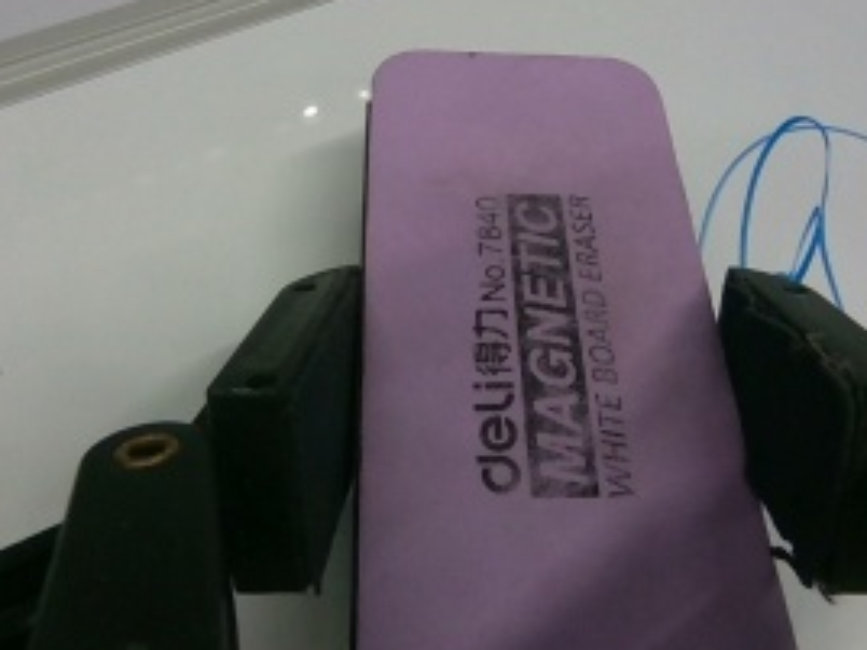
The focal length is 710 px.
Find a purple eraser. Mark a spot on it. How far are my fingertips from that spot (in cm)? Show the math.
Where the fingertips would meet: pixel (535, 344), depth: about 11.4 cm
Purple eraser: pixel (564, 554), depth: about 7.7 cm
Ahead = object depth - fingertip depth = 7.7 - 11.4 = -3.7 cm
Right of the fingertips: about 0.0 cm
Down from the fingertips: about 2.1 cm
Straight-line distance = sqrt(ahead^2 + right^2 + down^2) = sqrt((-3.7)^2 + 0.0^2 + 2.1^2) = 4.3 cm
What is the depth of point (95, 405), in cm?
11.6
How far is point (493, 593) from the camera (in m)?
0.074
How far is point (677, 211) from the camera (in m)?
0.101
